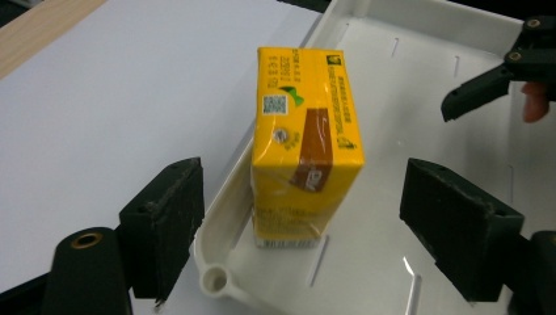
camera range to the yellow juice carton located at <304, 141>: 11 centimeters
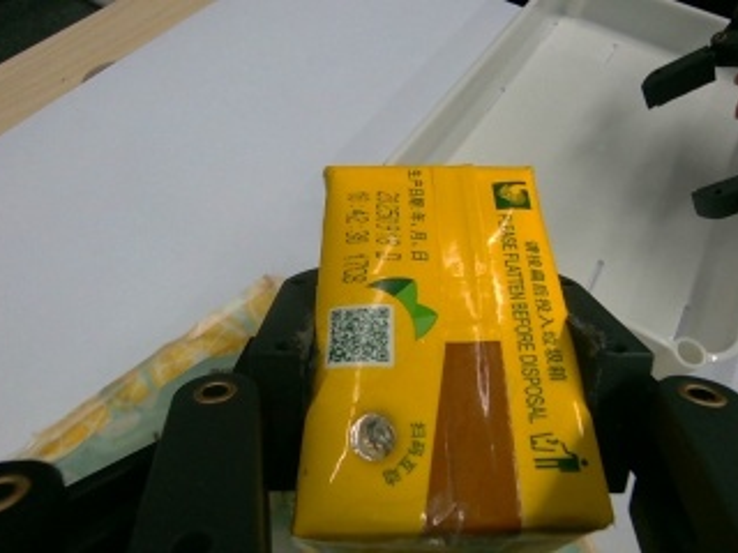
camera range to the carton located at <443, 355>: 8 centimeters
